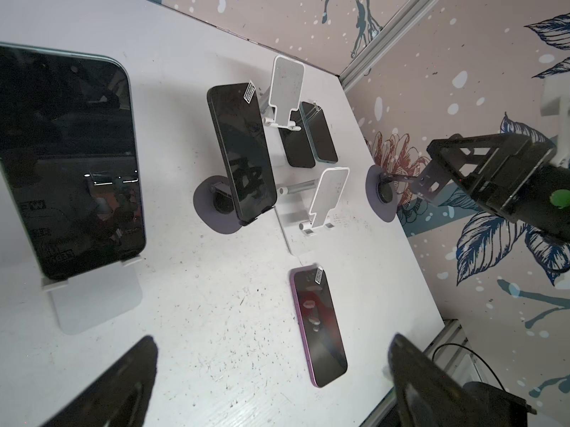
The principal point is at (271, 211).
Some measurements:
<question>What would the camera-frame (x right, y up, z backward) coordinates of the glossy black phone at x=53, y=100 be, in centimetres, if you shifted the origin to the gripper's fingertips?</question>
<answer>(-12.3, 10.8, -4.2)</answer>
